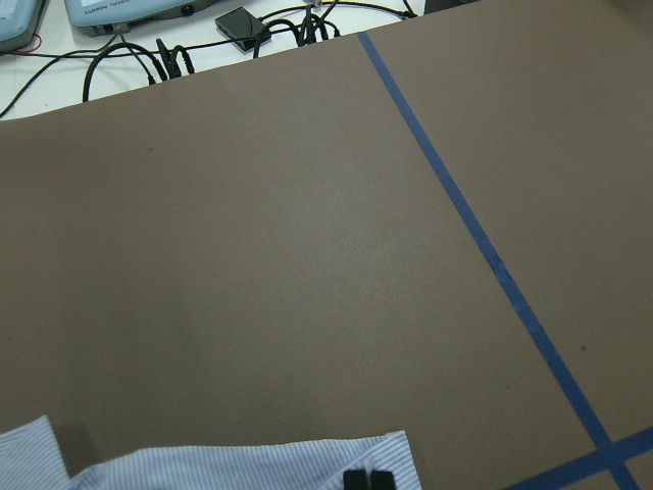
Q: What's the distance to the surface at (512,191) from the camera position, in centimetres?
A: 35.5 centimetres
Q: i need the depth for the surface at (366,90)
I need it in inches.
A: 16.5 inches
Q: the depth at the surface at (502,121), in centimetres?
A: 39.1 centimetres
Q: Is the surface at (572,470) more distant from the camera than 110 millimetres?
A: Yes
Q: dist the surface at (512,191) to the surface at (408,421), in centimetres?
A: 18.8 centimetres
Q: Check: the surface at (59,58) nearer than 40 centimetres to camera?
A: No
